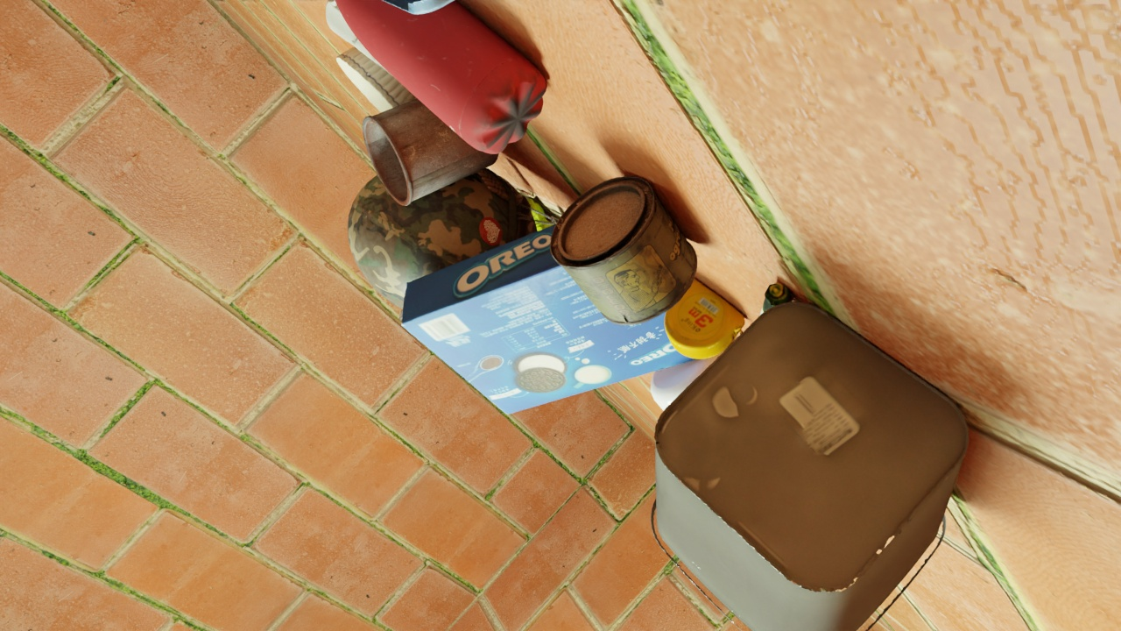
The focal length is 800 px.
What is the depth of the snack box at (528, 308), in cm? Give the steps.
Opposite edges: (404, 299), (686, 358)
Real size: about 28.6 cm
Size in pixels = sqrt((686 - 404)^2 + (358 - 299)^2) = 288 px
Distance from the camera = focal length * real size / size in pixels = 800 * 28.6 / 288 = 79.4 cm
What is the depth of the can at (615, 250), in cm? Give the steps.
Opposite edges: (584, 193), (663, 312)
Real size: about 11.0 cm
Size in pixels = sqrt((663 - 584)^2 + (312 - 193)^2) = 143 px
Distance from the camera = focal length * real size / size in pixels = 800 * 11.0 / 143 = 61.5 cm
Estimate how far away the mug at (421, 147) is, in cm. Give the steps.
Opposite edges: (397, 202), (497, 155)
Real size: about 11.0 cm
Size in pixels = sqrt((497 - 397)^2 + (202 - 155)^2) = 110 px
Distance from the camera = focal length * real size / size in pixels = 800 * 11.0 / 110 = 80.0 cm
